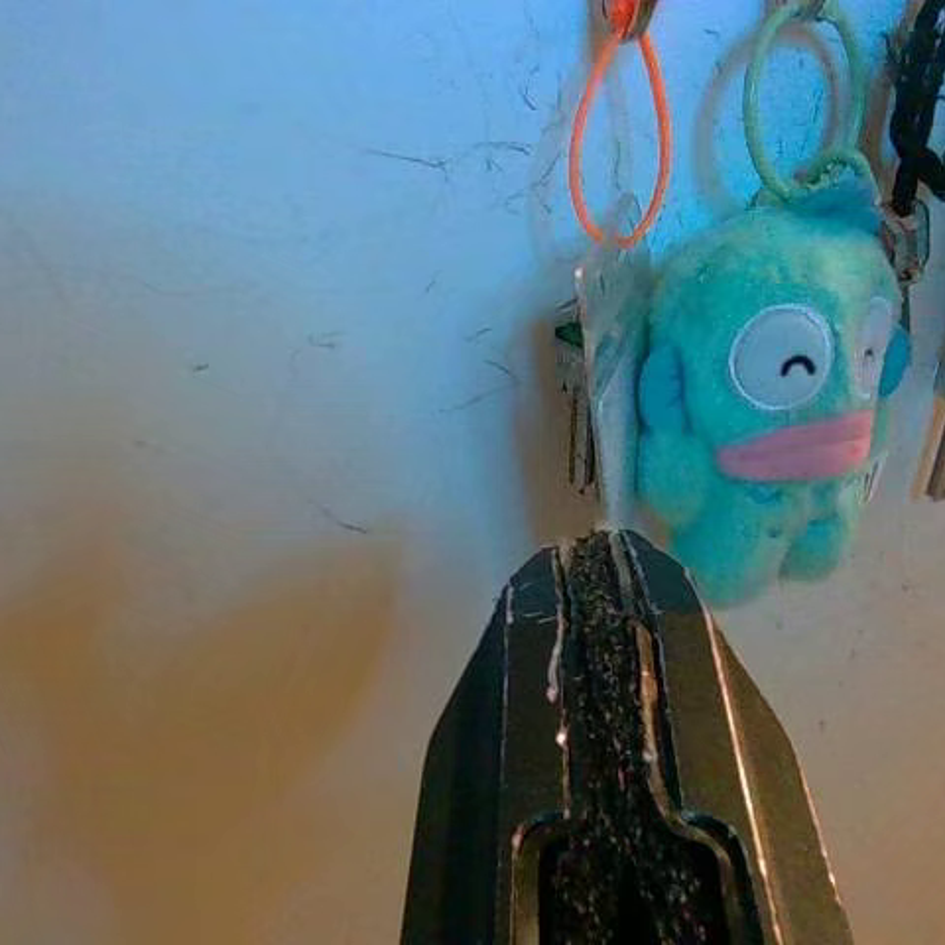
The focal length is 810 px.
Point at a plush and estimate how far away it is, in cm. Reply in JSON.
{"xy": [774, 363], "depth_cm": 13.5}
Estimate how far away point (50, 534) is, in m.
0.12
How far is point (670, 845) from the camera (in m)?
0.06
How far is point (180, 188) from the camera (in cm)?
11.2
